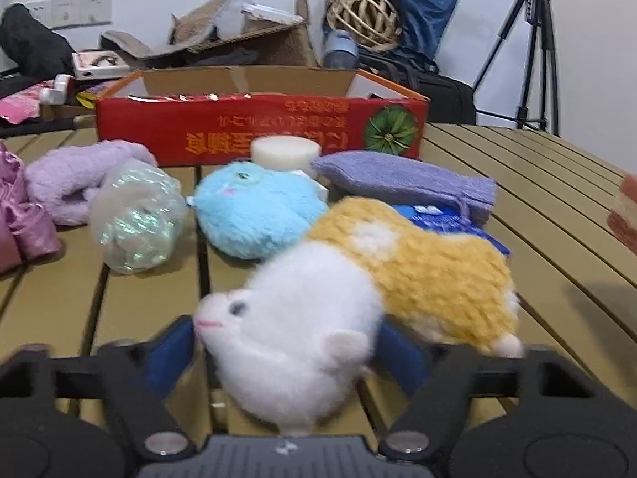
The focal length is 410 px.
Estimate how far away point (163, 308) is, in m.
0.203
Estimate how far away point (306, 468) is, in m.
0.054
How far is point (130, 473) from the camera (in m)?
0.052
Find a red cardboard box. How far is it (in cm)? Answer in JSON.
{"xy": [195, 116], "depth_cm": 36.7}
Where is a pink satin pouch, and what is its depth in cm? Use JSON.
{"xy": [1, 231], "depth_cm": 19.9}
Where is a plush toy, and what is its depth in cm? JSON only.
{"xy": [290, 341], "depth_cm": 12.6}
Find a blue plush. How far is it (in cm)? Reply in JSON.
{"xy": [253, 211], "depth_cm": 23.6}
